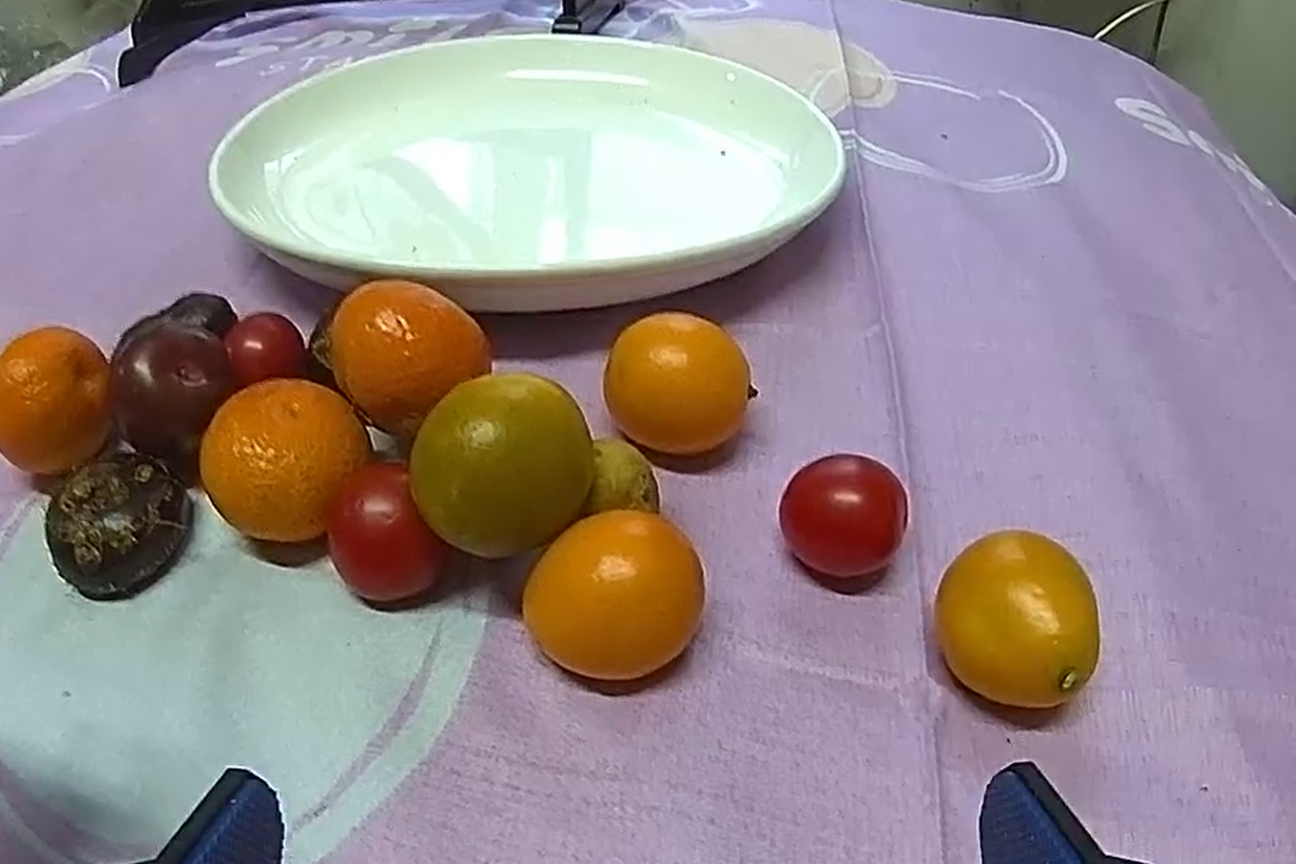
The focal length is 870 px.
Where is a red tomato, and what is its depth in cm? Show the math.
Pixel: (385, 530)
Edges: (347, 475), (414, 600)
Size in the image = √((414 - 347)² + (600 - 475)²) = 142 px
True size ≈ 3.3 cm
Distance = focal length × true size / size in the image = 870 × 3.3 / 142 = 20.2 cm
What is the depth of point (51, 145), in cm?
41.1
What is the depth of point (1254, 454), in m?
0.240
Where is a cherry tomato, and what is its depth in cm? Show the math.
Pixel: (845, 516)
Edges: (836, 455), (852, 583)
Size in the image = √((852 - 836)² + (583 - 455)²) = 129 px
True size ≈ 3.0 cm
Distance = focal length × true size / size in the image = 870 × 3.0 / 129 = 20.2 cm
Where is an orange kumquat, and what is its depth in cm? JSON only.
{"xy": [1018, 617], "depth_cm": 16.7}
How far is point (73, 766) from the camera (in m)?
0.164
